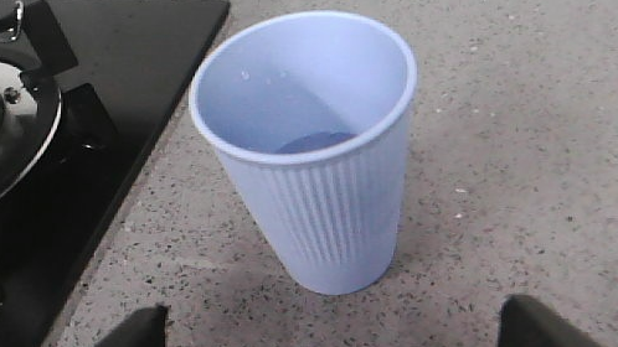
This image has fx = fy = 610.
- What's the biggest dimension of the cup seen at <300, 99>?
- 4.2 in.
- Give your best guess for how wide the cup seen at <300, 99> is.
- 2.9 in.
